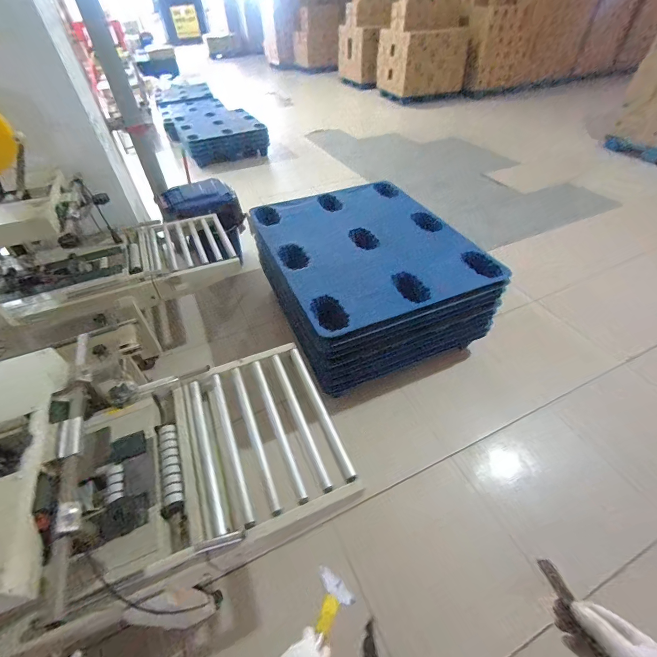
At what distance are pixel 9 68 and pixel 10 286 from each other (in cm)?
91.4

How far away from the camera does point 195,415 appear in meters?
1.077

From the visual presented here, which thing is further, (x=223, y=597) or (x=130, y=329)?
(x=130, y=329)

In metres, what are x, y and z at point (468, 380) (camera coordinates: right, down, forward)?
(0.808, 0.298, 1.940)

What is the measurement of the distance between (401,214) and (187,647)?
2.054m

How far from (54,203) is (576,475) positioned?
241.3 cm

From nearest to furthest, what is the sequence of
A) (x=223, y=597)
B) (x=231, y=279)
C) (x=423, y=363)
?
1. (x=223, y=597)
2. (x=423, y=363)
3. (x=231, y=279)

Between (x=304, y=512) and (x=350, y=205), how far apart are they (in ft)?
5.380

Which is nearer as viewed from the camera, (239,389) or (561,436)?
(239,389)

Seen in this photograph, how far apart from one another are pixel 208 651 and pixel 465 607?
33.05 inches

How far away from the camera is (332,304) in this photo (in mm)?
1459

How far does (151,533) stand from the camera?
847 mm

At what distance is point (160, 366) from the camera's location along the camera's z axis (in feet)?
5.813

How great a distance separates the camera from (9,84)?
1.456 metres

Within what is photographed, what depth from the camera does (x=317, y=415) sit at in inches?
42.81

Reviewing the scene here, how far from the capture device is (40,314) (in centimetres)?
145.5

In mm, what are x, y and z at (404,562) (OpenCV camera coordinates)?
(274, 848, 1217)

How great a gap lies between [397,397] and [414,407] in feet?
0.348

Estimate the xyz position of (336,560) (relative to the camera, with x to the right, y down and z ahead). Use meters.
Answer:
(0.028, 0.845, 1.221)

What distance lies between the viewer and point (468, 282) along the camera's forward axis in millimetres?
1587

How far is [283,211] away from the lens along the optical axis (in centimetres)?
193.5

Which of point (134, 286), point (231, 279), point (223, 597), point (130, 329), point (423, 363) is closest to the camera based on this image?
point (223, 597)

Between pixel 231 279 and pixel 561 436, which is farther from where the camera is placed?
pixel 231 279
